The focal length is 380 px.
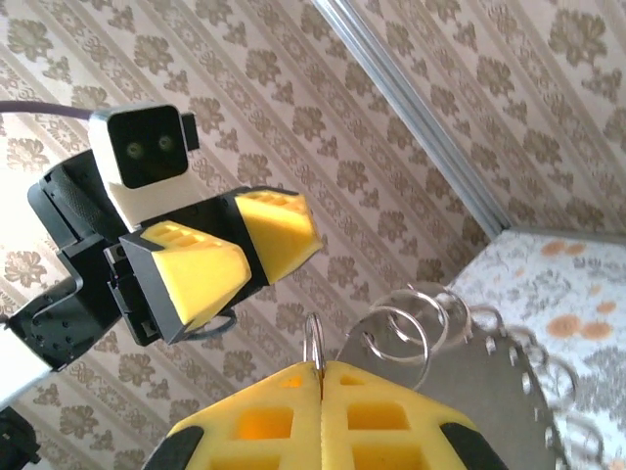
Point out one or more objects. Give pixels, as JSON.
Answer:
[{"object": "keyring", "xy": [314, 341]}]

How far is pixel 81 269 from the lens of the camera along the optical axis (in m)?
0.28

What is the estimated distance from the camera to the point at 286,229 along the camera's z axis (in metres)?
0.20

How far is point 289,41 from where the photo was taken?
0.73 m

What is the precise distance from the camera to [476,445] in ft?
0.19

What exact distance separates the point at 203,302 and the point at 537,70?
536 mm

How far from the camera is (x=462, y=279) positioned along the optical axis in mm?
753

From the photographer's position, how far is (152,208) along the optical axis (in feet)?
0.72

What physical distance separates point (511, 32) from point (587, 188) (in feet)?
0.87

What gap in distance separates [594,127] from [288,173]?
493 mm

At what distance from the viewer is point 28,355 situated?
296 mm

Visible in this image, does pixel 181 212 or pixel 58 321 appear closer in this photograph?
pixel 181 212

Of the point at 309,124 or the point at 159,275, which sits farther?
the point at 309,124

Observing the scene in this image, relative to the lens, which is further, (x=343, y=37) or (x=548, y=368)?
(x=343, y=37)

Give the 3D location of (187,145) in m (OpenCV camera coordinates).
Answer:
(-0.077, -0.054, 0.229)

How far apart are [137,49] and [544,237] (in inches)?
31.61

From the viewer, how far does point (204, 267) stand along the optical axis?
0.16m

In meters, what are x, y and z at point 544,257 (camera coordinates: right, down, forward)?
(0.384, 0.038, 0.637)
